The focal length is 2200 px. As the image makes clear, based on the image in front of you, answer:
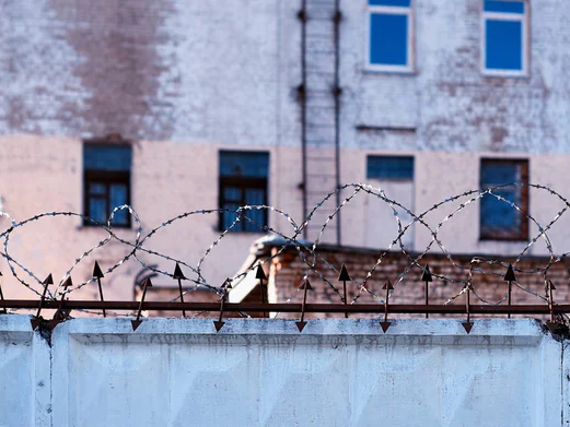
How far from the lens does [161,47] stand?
36.4 m

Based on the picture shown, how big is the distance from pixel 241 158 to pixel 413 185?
297 centimetres

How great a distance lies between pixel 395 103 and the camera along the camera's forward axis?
3732 centimetres

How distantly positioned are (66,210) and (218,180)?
264cm

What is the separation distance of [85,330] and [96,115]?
22.0 metres

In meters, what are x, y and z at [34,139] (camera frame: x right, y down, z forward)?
(-4.07, -1.21, 35.81)

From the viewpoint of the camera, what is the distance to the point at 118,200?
119ft

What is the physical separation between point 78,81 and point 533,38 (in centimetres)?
805

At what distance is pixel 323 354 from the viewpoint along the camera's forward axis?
14.5 m

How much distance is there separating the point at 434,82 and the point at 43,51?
6707mm

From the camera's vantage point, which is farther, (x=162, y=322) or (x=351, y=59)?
(x=351, y=59)

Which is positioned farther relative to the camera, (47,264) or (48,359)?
(47,264)

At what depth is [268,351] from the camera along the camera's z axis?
14.5 m

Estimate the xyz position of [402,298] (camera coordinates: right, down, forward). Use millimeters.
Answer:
(1502, 1095, 28267)

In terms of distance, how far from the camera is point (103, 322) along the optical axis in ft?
46.9

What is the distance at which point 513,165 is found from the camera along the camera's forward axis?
1503 inches

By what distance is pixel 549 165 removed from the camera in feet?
125

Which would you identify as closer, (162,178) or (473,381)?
(473,381)

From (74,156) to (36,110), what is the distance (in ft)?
3.21

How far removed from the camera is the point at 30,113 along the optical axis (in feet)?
118

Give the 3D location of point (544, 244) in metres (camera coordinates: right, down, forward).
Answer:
(4.45, 0.53, 37.80)
